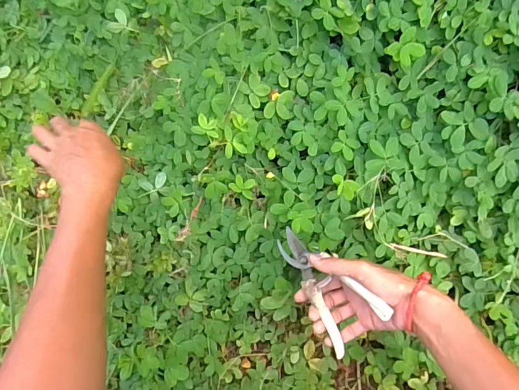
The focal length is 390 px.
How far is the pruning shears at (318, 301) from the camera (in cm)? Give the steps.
Opposite edges: (286, 227), (341, 359)
True span across the line of sight ≈ 17.2 cm
Span in pixels = √((341 - 286)² + (359 - 227)²) = 143 px
Depth = focal length · true span / span in pixels = 390 · 17.2 / 143 = 46.9 cm
